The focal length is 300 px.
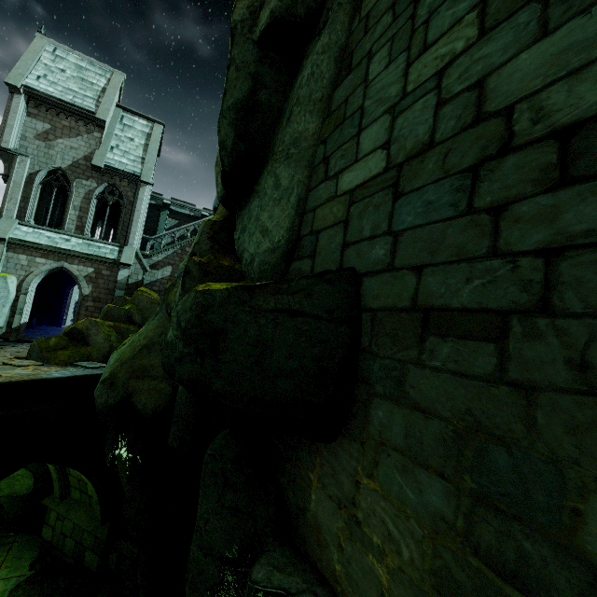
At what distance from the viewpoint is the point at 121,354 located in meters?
10.1

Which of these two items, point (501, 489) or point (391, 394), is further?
point (391, 394)

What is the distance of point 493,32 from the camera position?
2.73 meters

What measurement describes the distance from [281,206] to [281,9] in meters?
4.17

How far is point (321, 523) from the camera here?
3.58 meters

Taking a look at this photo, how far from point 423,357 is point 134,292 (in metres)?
21.9

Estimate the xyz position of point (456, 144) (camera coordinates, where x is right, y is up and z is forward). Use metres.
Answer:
(1.52, 1.48, 2.87)

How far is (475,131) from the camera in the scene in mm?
2715

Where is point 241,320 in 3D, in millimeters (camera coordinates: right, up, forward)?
(-795, -304, 4137)

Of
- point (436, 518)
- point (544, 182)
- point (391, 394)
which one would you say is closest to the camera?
point (544, 182)

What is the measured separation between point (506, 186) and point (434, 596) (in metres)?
3.25

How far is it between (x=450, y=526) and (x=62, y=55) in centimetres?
3322

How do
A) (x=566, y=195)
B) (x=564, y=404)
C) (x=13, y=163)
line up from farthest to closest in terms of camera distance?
(x=13, y=163), (x=566, y=195), (x=564, y=404)

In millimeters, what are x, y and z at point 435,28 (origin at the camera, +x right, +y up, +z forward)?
(1561, 3085, 3410)

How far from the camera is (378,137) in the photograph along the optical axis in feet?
13.1

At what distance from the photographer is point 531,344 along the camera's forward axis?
6.69ft

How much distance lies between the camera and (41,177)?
20031 mm

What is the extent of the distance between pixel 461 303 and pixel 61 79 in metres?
30.1

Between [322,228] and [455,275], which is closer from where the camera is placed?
[455,275]

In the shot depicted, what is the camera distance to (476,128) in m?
2.71

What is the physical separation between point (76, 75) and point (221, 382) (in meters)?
29.2

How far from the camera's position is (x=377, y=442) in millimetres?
3055

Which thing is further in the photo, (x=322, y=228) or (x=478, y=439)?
(x=322, y=228)
